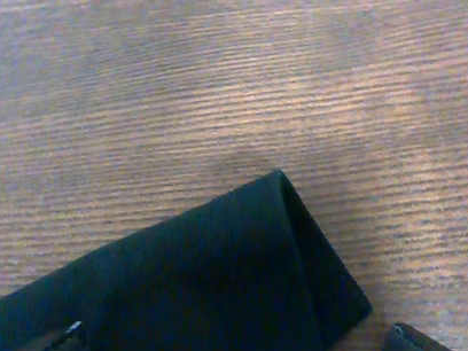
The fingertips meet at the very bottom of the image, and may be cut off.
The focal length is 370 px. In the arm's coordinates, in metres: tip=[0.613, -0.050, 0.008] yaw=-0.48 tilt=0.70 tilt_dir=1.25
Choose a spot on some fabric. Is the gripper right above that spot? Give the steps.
Fabric: at (216, 299)
Where the gripper would land: (235, 340)
Offset right in the image ≈ -0.006 m
Offset up in the image ≈ 0.011 m
Image right, in the arm's axes = (cos(yaw), sin(yaw)) = (cos(-0.48), sin(-0.48)) = (0.887, -0.462)
Image up, in the arm's axes = (-sin(yaw), cos(yaw)) = (0.462, 0.887)
Move = offset right × image right + offset up × image up = -0.006 × (0.887, -0.462) + 0.011 × (0.462, 0.887) = (0.000, 0.013) m
Target = tip + move = (0.613, -0.050) + (0.000, 0.013) = (0.613, -0.037) m
Length of the move = √(0.000² + 0.013²) = 0.013 m
Lined up (within 0.02 m)? 0.013 < 0.02, so yes
